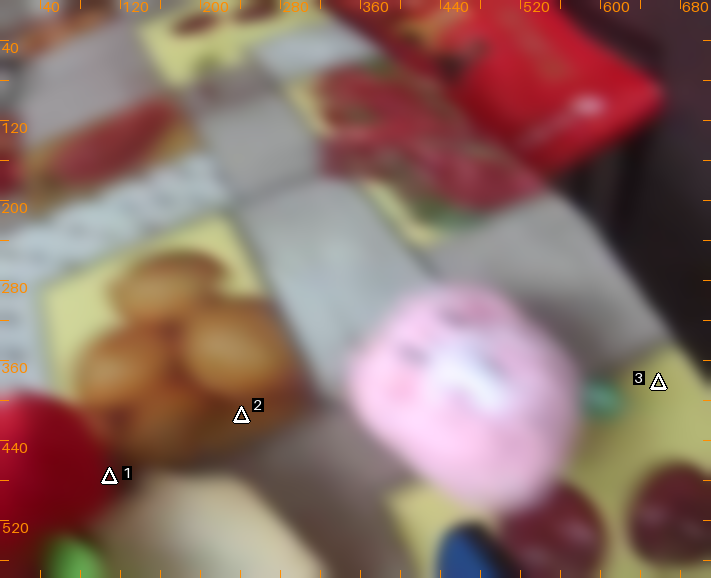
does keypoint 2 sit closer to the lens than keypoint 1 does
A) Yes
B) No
B)

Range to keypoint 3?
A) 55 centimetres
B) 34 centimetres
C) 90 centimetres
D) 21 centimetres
D)

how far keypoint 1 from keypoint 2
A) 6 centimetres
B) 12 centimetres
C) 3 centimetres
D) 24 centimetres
A)

